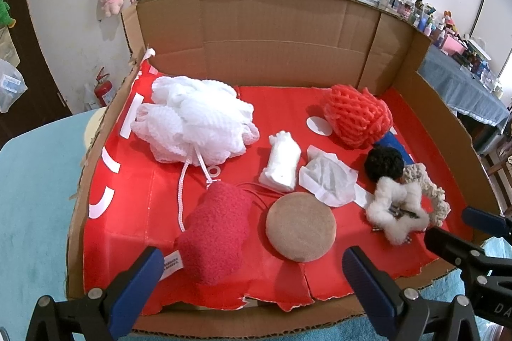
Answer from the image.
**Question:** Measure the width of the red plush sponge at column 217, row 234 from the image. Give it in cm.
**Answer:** about 4.3 cm

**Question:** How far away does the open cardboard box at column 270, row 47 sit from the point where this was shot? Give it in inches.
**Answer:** about 8.5 in

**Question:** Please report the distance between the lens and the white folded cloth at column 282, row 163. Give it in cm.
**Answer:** about 16.8 cm

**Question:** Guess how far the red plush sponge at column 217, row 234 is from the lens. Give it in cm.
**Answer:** about 13.3 cm

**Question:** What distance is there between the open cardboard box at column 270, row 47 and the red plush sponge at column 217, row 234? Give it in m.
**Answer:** about 0.213 m

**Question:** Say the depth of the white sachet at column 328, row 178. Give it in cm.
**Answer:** about 17.0 cm

